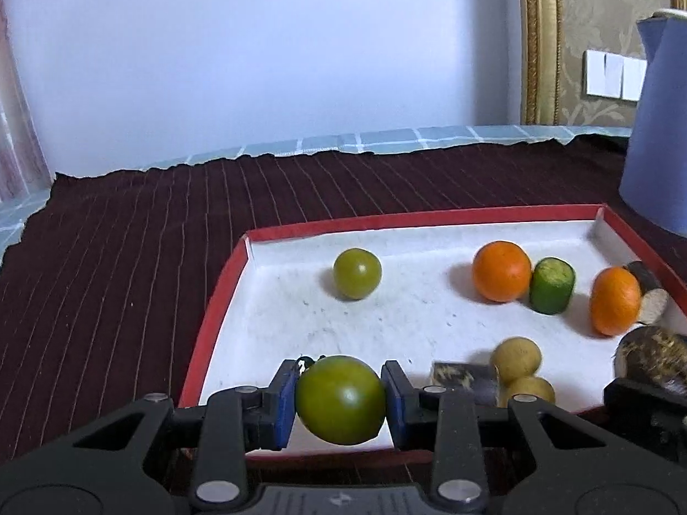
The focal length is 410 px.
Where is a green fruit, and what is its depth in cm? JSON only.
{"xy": [339, 395], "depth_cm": 12.3}
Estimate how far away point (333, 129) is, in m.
0.841
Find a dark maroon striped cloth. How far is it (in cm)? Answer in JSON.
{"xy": [88, 318], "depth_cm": 29.6}
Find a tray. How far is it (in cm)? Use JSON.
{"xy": [275, 305], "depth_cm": 29.0}
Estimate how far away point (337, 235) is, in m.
0.315
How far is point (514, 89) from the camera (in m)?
0.691
